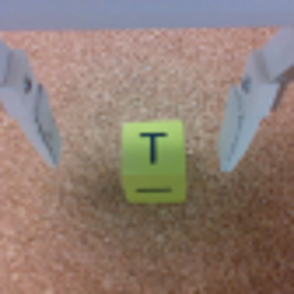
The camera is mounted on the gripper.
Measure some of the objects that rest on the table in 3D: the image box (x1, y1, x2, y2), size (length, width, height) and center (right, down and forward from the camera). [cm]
- yellow-green letter cube: [122, 119, 186, 203]; [3.6, 3.4, 3.5]; [0.5, 1.0, 21.2] cm

